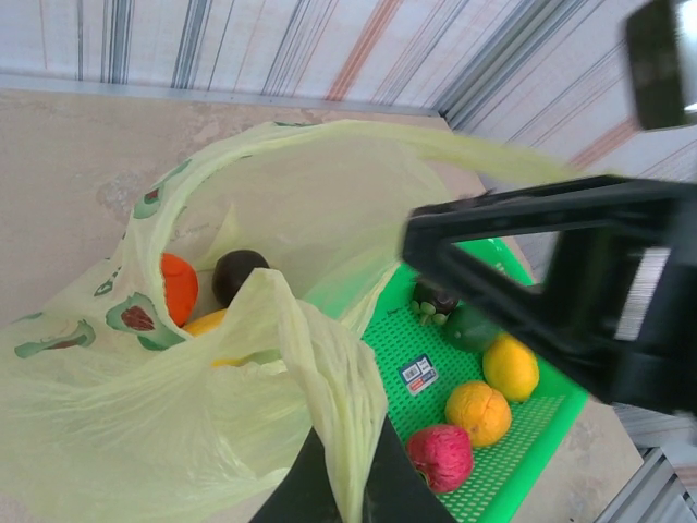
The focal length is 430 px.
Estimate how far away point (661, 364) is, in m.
0.115
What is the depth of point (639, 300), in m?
0.113
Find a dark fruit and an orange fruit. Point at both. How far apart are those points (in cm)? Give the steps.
Dark fruit: at (235, 266), depth ≈ 42.3 cm
Orange fruit: at (475, 408), depth ≈ 47.4 cm
Difference across the image ≈ 30.1 cm
Depth difference = 47.4 - 42.3 = 5.1 cm
Total distance = sqrt(difference across the image^2 + depth difference^2) = sqrt(30.1^2 + 5.1^2) = 30.5 cm
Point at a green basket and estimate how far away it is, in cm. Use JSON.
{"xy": [509, 465], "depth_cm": 44.1}
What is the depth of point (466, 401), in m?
0.481
